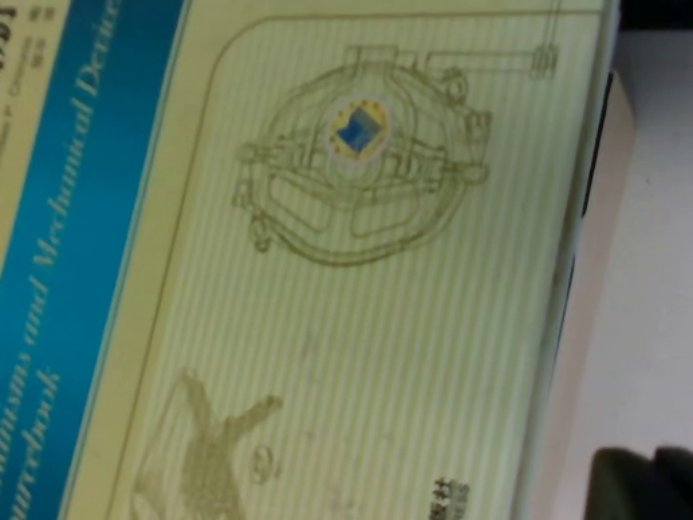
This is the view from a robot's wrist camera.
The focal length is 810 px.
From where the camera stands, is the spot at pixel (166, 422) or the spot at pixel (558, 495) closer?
The spot at pixel (166, 422)

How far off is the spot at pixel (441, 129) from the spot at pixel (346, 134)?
2.4 cm

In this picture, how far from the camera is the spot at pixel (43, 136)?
24.3 cm

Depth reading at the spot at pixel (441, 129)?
19.0 cm

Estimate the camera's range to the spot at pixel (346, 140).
20.0 cm

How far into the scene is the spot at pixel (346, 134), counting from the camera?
20.0 cm

